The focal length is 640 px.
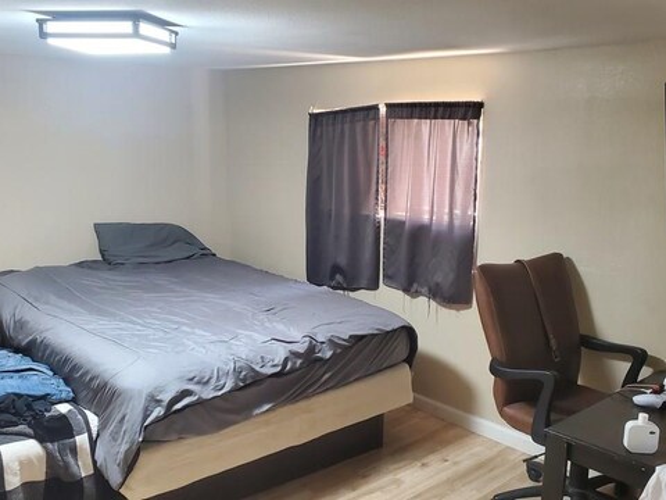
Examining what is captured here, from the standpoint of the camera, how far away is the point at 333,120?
4153mm

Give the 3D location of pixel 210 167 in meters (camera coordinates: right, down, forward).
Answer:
(-0.97, -0.65, 5.02)

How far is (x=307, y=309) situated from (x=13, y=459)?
62.2 inches

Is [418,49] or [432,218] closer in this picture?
[418,49]

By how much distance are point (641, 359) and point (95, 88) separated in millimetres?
3717

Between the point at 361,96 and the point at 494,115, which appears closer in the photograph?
the point at 494,115

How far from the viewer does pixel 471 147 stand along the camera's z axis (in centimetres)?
348

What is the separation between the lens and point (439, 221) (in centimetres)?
365

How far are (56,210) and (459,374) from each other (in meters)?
2.82

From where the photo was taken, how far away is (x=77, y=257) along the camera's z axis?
14.5ft

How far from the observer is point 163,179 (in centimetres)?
478

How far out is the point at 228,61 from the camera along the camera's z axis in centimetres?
400

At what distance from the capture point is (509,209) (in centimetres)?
338

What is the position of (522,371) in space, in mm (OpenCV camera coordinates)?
(794, 509, 2700)

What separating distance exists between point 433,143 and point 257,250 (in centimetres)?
186

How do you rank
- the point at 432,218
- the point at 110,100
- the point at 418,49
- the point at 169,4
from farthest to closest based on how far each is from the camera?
the point at 110,100 → the point at 432,218 → the point at 418,49 → the point at 169,4

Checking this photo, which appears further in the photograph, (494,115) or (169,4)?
(494,115)

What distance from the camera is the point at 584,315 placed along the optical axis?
10.4ft

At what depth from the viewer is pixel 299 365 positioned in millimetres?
2824

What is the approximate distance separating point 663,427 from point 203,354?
1746 mm

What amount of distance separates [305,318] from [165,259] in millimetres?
1648

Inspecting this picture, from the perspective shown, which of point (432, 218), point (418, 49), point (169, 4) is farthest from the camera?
point (432, 218)

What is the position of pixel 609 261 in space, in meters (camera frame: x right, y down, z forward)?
(1.30, 0.06, 3.04)
